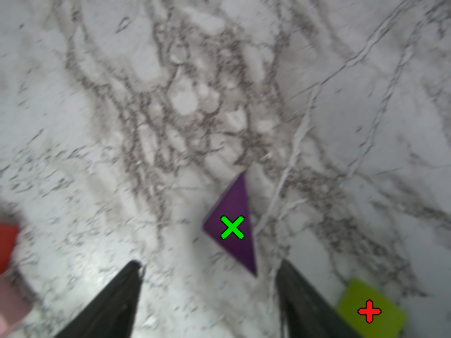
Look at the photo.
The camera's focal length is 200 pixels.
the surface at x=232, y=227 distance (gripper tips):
3.2 cm
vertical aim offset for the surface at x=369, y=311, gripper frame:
down 4.2 cm
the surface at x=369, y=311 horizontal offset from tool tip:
right 9.8 cm
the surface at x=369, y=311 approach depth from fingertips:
0.9 cm
